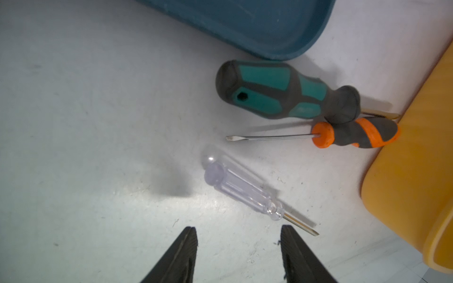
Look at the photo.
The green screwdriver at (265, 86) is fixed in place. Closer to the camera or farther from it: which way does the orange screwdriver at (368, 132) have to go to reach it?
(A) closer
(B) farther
(A)
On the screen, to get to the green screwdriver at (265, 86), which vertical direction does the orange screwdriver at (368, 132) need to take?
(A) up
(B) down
(A)
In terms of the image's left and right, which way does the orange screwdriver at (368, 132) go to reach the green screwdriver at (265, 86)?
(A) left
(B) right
(A)
